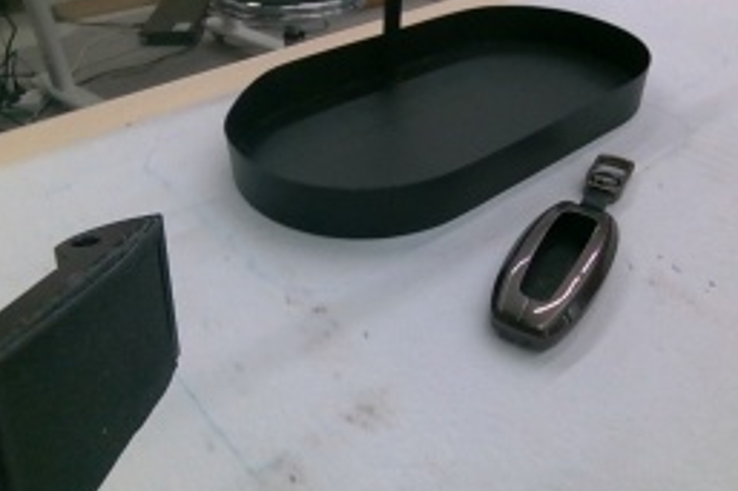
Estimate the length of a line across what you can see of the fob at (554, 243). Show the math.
Actual size ≈ 3.8 cm
Edge pixels: (528, 226), (604, 274)
Apparent size = sqrt((604 - 528)^2 + (274 - 226)^2) = 90 px
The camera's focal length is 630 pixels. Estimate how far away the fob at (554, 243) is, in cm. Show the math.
Depth = focal length * actual size / apparent size = 630 * 3.8 / 90 = 26.6 cm
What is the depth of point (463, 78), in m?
0.446
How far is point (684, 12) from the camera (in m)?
0.580
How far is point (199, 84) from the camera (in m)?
0.486
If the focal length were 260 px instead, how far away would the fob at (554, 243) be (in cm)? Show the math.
Depth = focal length * actual size / apparent size = 260 * 3.8 / 90 = 11.0 cm
